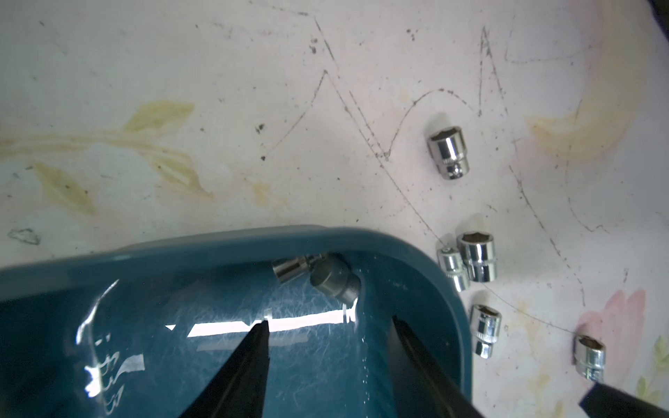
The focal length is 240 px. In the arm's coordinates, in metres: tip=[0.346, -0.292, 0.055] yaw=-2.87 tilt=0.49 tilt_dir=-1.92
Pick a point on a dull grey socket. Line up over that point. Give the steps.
Dull grey socket: at (335, 280)
Where the gripper would land: (310, 294)
Offset right in the picture ≈ 0.009 m
Offset up in the picture ≈ 0.012 m
Picture right, in the arm's axes = (cos(yaw), sin(yaw)) = (cos(-2.87), sin(-2.87)) = (-0.963, -0.268)
Picture up, in the arm's axes = (-sin(yaw), cos(yaw)) = (0.268, -0.963)
Move = offset right × picture right + offset up × picture up = 0.009 × (-0.963, -0.268) + 0.012 × (0.268, -0.963) = (-0.005, -0.014) m
Target = tip + move = (0.346, -0.292) + (-0.005, -0.014) = (0.341, -0.306) m
Length of the move = √((-0.005)² + (-0.014)²) = 0.015 m
Lined up already (within 0.02 m)? 0.015 < 0.02, so yes
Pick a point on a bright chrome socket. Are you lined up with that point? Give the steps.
Bright chrome socket: at (293, 269)
Where the gripper would land: (310, 294)
Offset right in the picture ≈ -0.010 m
Offset up in the picture ≈ 0.016 m
Picture right, in the arm's axes = (cos(yaw), sin(yaw)) = (cos(-2.87), sin(-2.87)) = (-0.963, -0.268)
Picture up, in the arm's axes = (-sin(yaw), cos(yaw)) = (0.268, -0.963)
Move = offset right × picture right + offset up × picture up = -0.010 × (-0.963, -0.268) + 0.016 × (0.268, -0.963) = (0.014, -0.013) m
Target = tip + move = (0.346, -0.292) + (0.014, -0.013) = (0.360, -0.305) m
Length of the move = √(0.014² + (-0.013)²) = 0.019 m
Lined up (within 0.02 m)? 0.019 < 0.02, so yes
